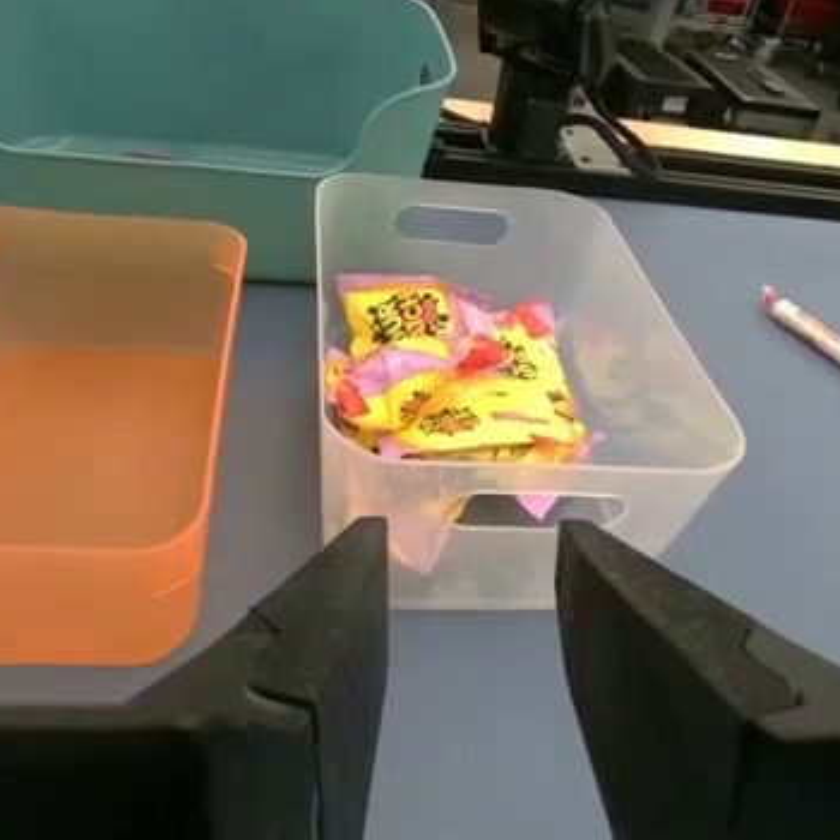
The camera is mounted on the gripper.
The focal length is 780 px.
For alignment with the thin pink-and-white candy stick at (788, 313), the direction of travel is right.
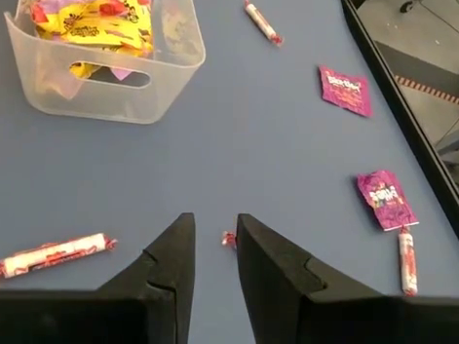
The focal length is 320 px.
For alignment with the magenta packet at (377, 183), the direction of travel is right.
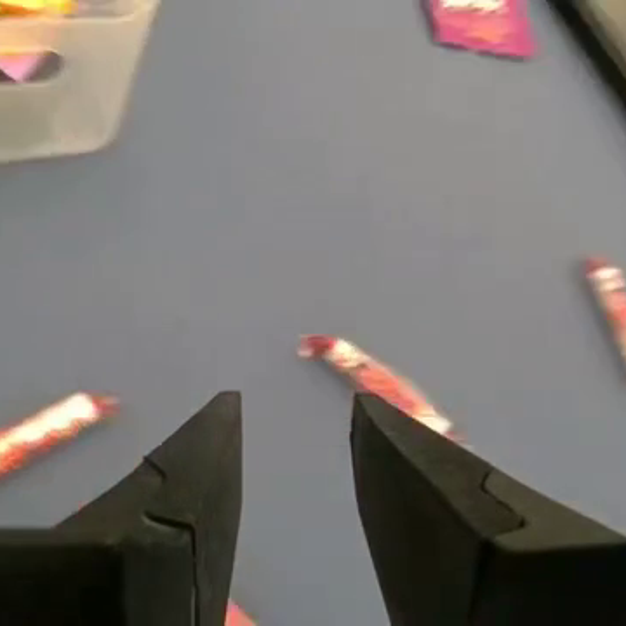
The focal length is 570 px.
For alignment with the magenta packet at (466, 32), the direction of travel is right.
